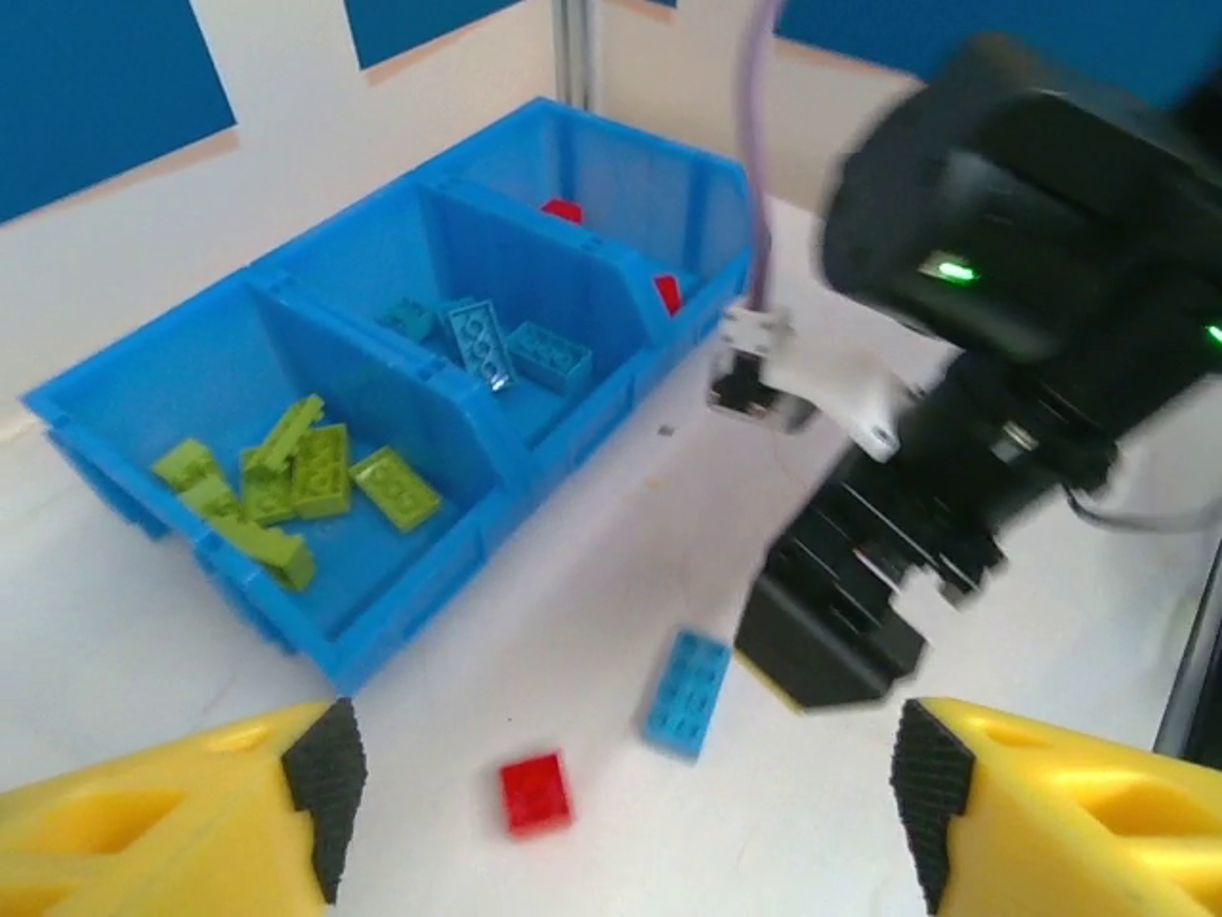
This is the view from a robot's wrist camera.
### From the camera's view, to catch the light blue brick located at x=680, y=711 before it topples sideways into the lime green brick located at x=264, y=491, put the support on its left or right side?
left

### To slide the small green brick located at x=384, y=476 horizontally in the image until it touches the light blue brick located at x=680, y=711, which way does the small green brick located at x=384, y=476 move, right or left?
right

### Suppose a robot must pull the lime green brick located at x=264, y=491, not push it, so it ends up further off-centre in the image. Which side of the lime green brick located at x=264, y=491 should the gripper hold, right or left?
left

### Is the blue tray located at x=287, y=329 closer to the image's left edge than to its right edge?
yes

